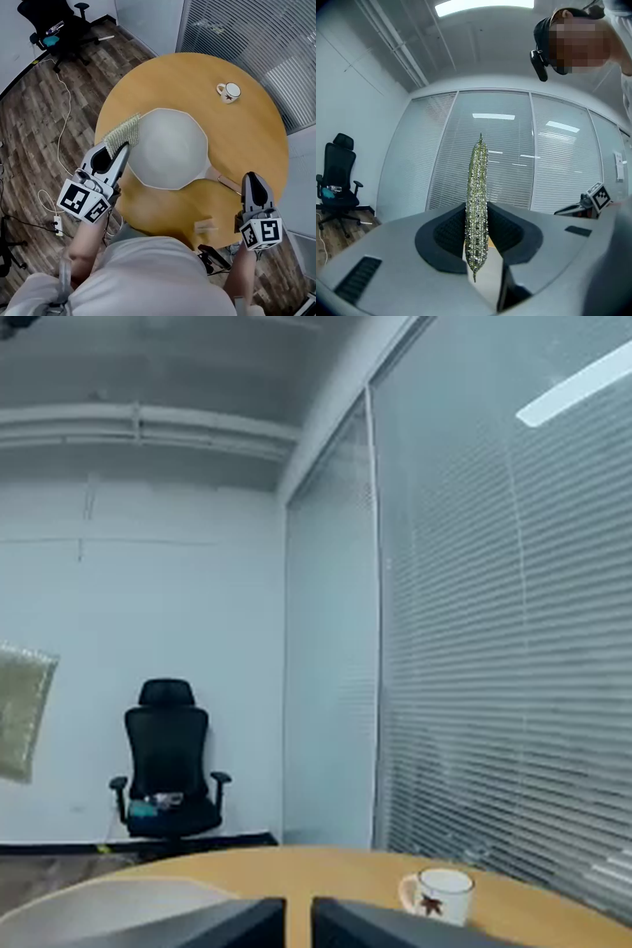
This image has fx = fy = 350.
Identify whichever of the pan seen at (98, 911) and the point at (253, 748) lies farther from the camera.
point at (253, 748)
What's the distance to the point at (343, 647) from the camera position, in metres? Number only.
1.46
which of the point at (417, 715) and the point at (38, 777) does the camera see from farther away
point at (38, 777)
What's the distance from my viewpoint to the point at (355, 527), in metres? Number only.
1.46
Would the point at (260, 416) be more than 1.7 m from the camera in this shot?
yes
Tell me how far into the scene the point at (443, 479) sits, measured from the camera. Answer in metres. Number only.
0.99
